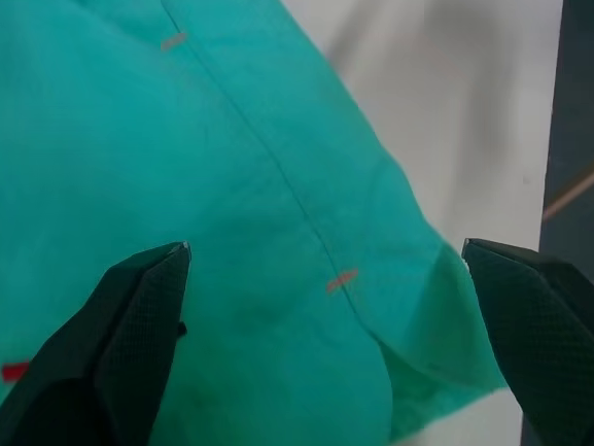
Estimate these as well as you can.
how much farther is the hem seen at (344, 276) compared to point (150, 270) 34 mm
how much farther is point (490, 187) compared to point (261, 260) 65 mm
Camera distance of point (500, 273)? 89 mm
